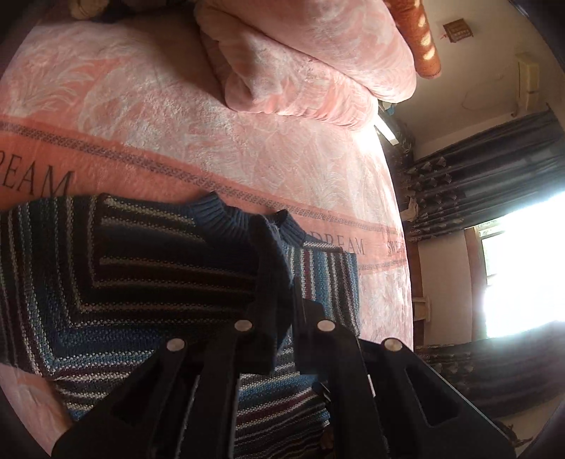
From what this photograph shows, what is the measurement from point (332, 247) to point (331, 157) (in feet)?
0.843

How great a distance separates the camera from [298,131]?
0.471 m

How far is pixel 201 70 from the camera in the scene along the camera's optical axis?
307mm

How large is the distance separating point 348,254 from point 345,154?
32.7cm

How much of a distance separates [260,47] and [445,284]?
2616 mm

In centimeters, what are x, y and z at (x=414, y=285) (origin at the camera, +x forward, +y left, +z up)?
(216.3, -152.6, -62.2)

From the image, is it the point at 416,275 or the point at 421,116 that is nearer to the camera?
the point at 421,116

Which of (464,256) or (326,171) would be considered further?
(464,256)

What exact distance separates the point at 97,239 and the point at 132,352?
0.122m

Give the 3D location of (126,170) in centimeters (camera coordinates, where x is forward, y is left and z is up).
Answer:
(20.5, 19.1, 7.5)

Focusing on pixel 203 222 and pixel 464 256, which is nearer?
pixel 203 222

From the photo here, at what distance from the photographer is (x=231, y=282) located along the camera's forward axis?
266 mm

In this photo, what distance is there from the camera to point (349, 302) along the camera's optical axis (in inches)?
15.48

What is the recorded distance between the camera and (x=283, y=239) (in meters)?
0.339

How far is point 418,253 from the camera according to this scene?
7.216ft

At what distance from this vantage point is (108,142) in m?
0.188

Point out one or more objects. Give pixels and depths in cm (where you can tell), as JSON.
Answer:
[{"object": "collar", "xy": [226, 215], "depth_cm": 28.4}, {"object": "bright window", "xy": [523, 268]}, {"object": "striped knit sweater", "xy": [141, 275], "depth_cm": 19.0}, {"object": "pink bed blanket", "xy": [177, 117], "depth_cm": 26.6}]

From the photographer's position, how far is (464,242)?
5.885 ft
